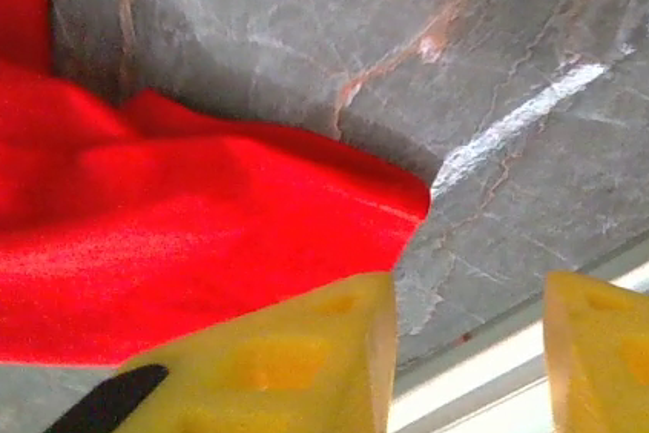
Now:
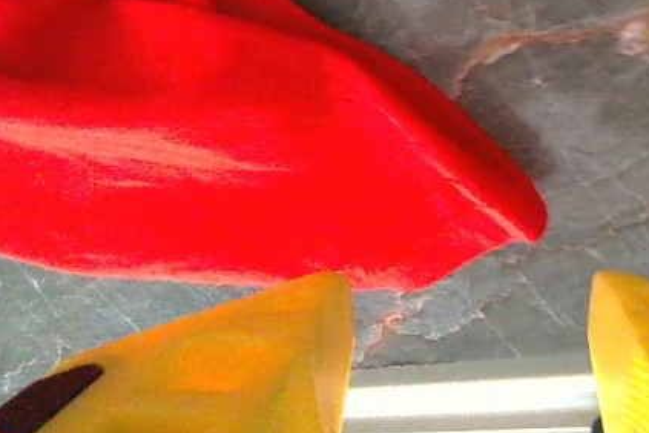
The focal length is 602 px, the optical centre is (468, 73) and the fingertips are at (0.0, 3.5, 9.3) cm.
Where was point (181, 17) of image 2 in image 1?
[125, 150]
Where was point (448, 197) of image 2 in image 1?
[359, 210]
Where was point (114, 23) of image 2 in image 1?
[84, 169]
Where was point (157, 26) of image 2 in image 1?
[111, 162]
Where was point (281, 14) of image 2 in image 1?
[197, 124]
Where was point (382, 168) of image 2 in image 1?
[304, 205]
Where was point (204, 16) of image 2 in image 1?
[138, 144]
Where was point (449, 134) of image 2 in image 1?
[342, 165]
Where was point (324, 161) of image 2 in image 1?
[262, 215]
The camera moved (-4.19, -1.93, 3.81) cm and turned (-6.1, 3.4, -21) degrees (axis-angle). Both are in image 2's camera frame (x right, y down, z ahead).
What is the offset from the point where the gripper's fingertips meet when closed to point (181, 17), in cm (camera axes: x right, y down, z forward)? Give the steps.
Match in image 1: (125, 150)
Lens distortion: small
Corrected for the turn = (125, 150) rotated by (6.1, -3.4, 21) degrees = (82, -51)
Shift in x = 82 - 181 = -99 px
Pixels from centre = 82 - 468 = -386 px
Depth = (focal length · move right - pixels from centre · move ahead) / shift = (602 · (-4.19) - (-386) · 3.81) / (-99) = (-2522.38 - (-1470.66)) / (-99) = -1051.72 / (-99) = 10.6 cm
Right of the camera = (x - centre x) · depth / focal length = (181 - 468) · 10.6 / 602 = -5.1 cm
Down from the camera = (y - centre y) · depth / focal length = (17 - 73) · 10.6 / 602 = -1.0 cm
From the fingertips = (right, down, depth) - fingertips = (-5.1, -1.0, 10.6) - (0.0, 3.5, 9.3) = (-5.1, -4.5, 1.3) cm
Between the fingers? no
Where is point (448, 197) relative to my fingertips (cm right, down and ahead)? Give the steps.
Match in image 1: (359, 210)
Lens distortion: small
Corrected for the turn = (359, 210) rotated by (6.1, -3.4, 21) degrees = (294, 93)
Shift in x = 294 - 448 = -154 px
Pixels from centre = 294 - 468 = -174 px
Depth = (focal length · move right - pixels from centre · move ahead) / shift = (602 · (-4.19) - (-174) · 3.81) / (-154) = (-2522.38 - (-662.94)) / (-154) = -1859.44 / (-154) = 12.1 cm
Right of the camera = (x - centre x) · depth / focal length = (448 - 468) · 12.1 / 602 = -0.4 cm
Down from the camera = (y - centre y) · depth / focal length = (197 - 73) · 12.1 / 602 = 2.5 cm
From the fingertips = (right, down, depth) - fingertips = (-0.4, 2.5, 12.1) - (0.0, 3.5, 9.3) = (-0.4, -1.0, 2.8) cm
Between the fingers? no
